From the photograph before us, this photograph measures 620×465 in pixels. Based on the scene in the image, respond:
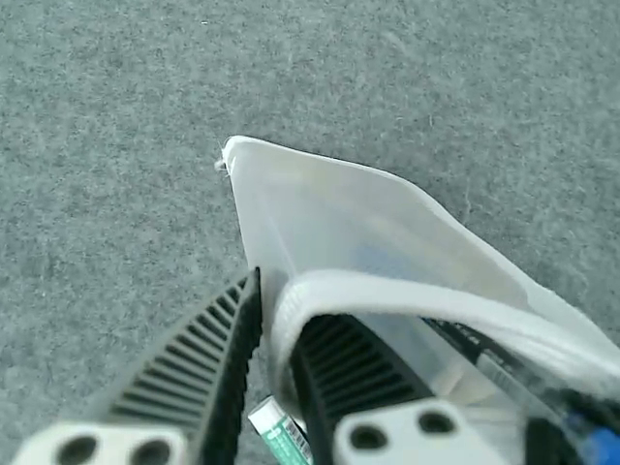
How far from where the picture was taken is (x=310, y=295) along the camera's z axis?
0.111 meters

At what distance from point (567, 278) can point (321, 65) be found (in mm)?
214

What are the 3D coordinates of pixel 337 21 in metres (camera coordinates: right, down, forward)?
(0.019, -0.149, 0.306)

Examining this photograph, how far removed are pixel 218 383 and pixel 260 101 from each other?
23.4 centimetres

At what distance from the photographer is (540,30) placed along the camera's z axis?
0.318 metres

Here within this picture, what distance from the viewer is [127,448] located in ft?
0.228

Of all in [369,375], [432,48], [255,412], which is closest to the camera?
[369,375]

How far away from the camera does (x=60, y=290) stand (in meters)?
0.258

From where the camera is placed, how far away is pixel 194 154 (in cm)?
27.9

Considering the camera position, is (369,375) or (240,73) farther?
(240,73)

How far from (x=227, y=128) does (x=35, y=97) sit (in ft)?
0.399

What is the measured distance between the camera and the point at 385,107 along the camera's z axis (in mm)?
297

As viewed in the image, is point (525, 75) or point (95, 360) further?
point (525, 75)

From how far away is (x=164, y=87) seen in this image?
0.938 feet

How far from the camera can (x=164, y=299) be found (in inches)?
10.30

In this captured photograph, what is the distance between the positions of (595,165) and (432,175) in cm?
11.5

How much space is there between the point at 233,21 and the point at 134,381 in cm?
27.5

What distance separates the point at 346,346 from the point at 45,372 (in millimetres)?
225

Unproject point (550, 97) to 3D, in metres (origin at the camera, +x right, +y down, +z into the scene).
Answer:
(0.169, -0.097, 0.308)

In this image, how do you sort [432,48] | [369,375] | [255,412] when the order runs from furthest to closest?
[432,48] > [255,412] > [369,375]

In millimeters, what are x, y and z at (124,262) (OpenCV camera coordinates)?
(-111, 16, 264)

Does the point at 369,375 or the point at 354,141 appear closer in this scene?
the point at 369,375

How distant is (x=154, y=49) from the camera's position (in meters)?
0.290
